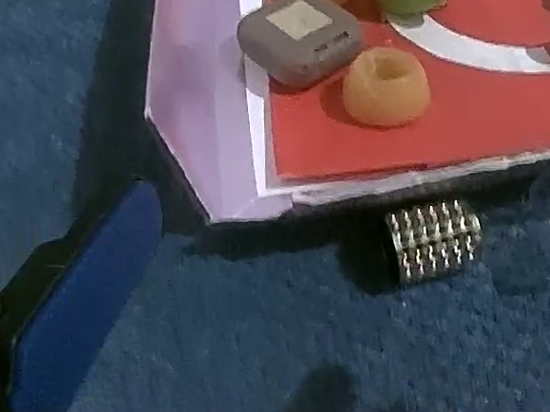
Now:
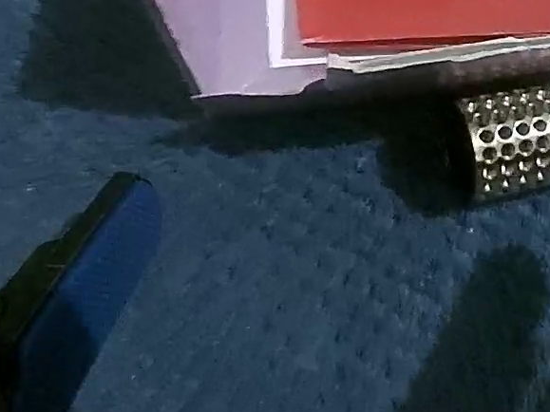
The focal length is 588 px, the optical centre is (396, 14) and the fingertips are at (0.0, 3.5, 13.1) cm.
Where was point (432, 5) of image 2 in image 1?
[373, 144]
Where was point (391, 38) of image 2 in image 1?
[344, 171]
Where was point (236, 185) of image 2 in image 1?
[238, 281]
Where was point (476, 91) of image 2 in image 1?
[399, 208]
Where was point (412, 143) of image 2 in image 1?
[360, 244]
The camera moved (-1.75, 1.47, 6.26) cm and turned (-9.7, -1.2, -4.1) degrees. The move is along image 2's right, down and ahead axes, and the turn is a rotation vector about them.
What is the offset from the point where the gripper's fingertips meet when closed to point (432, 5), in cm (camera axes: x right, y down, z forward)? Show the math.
Same point in image 1: (373, 144)
Lens distortion: small
Corrected for the turn = (373, 144) rotated by (9.7, 1.2, 4.1) degrees = (380, 41)
Disparity in x = 380 − 432 = -52 px
Pixels from centre = 380 − 396 = -16 px
Depth = (focal length × move right − pixels from centre × move ahead) / disparity = (588 × (-1.75) − (-16) × 6.26) / (-52) = (-1029 − (-100.16)) / (-52) = -928.84 / (-52) = 17.9 cm
Right of the camera = (x − centre x) × depth / focal length = (432 − 396) × 17.9 / 588 = 1.1 cm
Down from the camera = (y − centre y) × depth / focal length = (5 − 14) × 17.9 / 588 = -0.3 cm
From the fingertips = (right, down, depth) − fingertips = (1.1, -0.3, 17.9) − (0.0, 3.5, 13.1) = (1.1, -3.8, 4.8) cm
Between the fingers? no
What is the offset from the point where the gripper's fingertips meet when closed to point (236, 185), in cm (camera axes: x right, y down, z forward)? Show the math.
Same point in image 1: (238, 281)
Lens distortion: too large to triangulate
Estimated depth ≈ 13.7 cm
Right of the camera ≈ -4.0 cm
Down from the camera ≈ 4.2 cm
From the fingertips = (right, down, depth) − fingertips = (-4.0, 4.2, 13.7) − (0.0, 3.5, 13.1) = (-4.0, 0.7, 0.6) cm
Between the fingers? maybe
